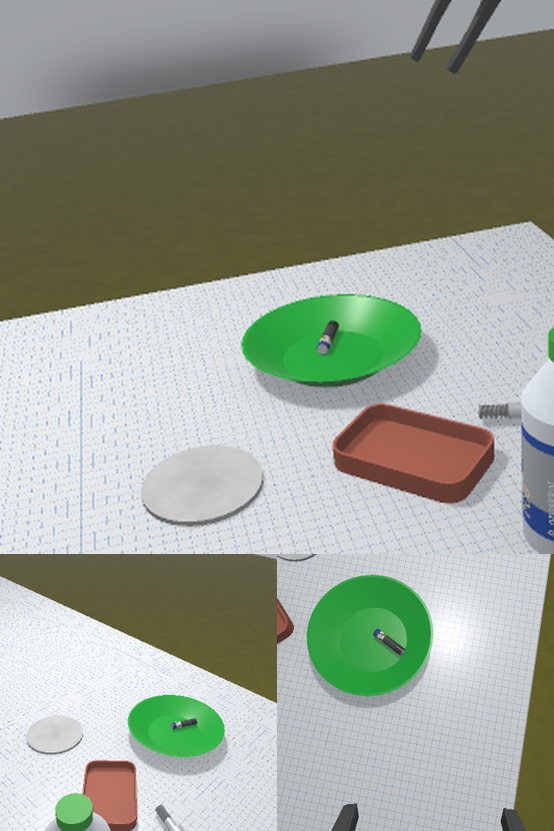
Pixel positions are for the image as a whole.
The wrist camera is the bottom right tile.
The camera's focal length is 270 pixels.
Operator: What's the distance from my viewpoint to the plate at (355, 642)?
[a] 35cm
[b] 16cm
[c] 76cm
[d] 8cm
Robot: a
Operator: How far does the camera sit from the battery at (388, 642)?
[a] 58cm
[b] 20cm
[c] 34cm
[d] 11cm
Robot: c
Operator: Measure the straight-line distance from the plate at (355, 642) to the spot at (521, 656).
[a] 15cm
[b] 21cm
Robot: b
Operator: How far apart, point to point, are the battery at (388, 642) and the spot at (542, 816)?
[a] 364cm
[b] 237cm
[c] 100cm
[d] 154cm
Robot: c
